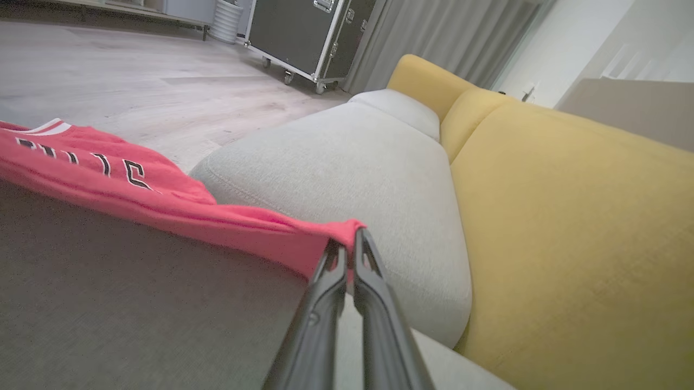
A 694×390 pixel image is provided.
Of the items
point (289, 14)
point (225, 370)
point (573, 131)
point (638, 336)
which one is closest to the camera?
point (225, 370)

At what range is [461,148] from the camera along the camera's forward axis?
134.3 cm

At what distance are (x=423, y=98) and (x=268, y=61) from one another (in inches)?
60.10

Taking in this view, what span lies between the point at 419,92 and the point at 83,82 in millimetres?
2191

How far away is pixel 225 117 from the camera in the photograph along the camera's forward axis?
53.67 inches

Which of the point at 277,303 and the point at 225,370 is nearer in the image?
the point at 225,370

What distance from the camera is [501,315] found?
42.3cm

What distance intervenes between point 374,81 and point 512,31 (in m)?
1.467

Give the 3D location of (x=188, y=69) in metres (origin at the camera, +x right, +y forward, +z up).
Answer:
(-1.030, 1.705, 0.961)

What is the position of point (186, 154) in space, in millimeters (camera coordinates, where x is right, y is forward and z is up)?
(-605, 1001, 237)

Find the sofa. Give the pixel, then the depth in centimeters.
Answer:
[352, 162], 59.5 centimeters

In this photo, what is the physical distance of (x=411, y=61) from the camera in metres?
2.272

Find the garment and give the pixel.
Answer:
(162, 198)

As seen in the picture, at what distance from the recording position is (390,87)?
241.4 cm

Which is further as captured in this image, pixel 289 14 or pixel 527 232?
pixel 289 14

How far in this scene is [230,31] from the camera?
2.666 meters

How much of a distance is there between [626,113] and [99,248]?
1.305m

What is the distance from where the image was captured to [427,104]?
7.562 feet

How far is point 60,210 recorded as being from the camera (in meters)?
0.224
